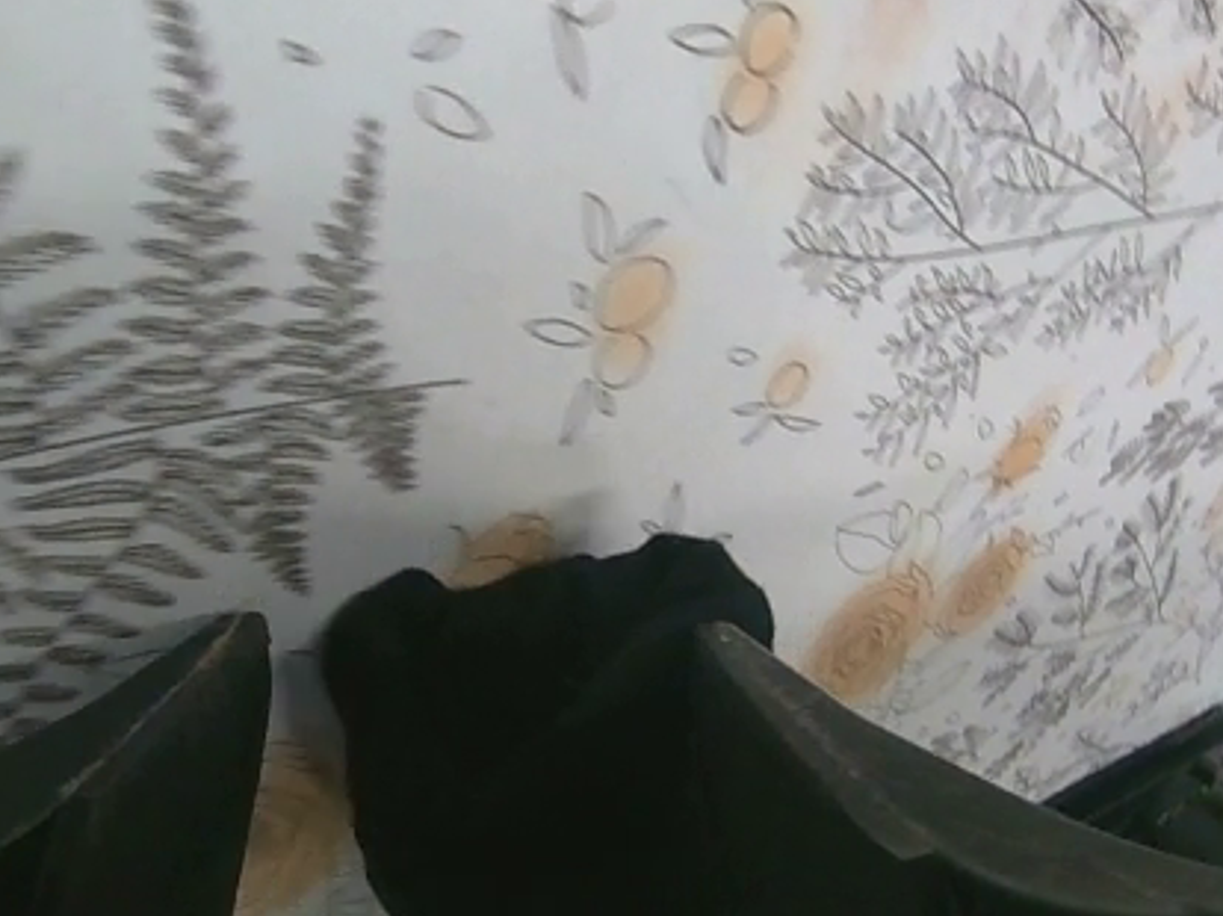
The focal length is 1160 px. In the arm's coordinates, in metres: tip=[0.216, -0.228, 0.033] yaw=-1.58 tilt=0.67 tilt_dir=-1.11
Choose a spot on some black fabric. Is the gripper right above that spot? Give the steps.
Black fabric: pixel (518, 710)
Going straight down, the gripper lands at: (423, 599)
Error right in the picture ≈ 0.003 m
Error up in the picture ≈ -0.009 m
Picture right, in the arm's axes = (cos(yaw), sin(yaw)) = (cos(-1.58), sin(-1.58)) = (-0.009, -1.000)
Picture up, in the arm's axes = (-sin(yaw), cos(yaw)) = (1.000, -0.009)
Move = error right * picture right + error up * picture up = 0.003 * (-0.009, -1.000) + (-0.009) * (1.000, -0.009) = (-0.009, -0.003) m
Target = tip + move = (0.216, -0.228) + (-0.009, -0.003) = (0.207, -0.231) m
Distance to move = sqrt((-0.009)^2 + (-0.003)^2) = 0.009 m
Lined up (within 0.02 m)? 0.009 < 0.02, so yes
